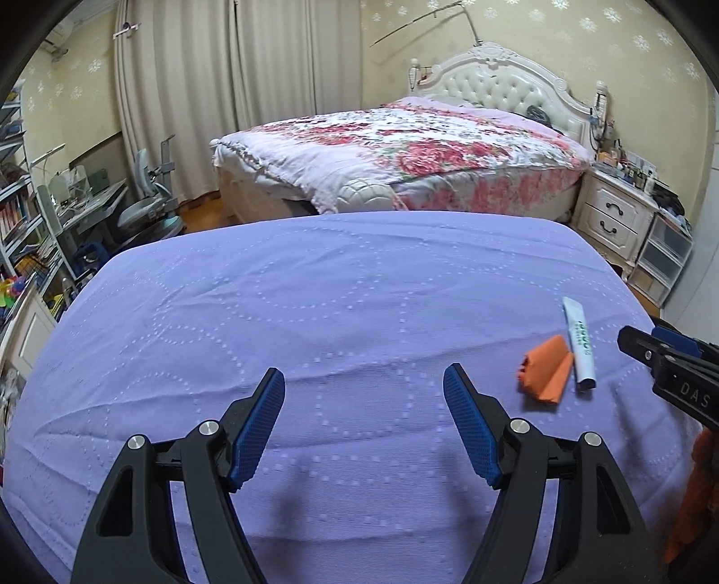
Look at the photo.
Estimate depth: the matt lilac cloth at (315, 292). Use inches. -> ~8.9 inches
dist the matt lilac cloth at (315, 292) to point (426, 270) in inches? -> ~3.9 inches
Find the depth of point (200, 434). Use inches. -> ~2.6 inches
I'd like the distance from the camera to point (451, 463). Use inches. -> ~4.8 inches
what is distance of point (228, 356) to the camera
Use inches. -> ~7.1 inches
Checking: how far is point (282, 213) from my camera right now in inches? -> ~26.3 inches
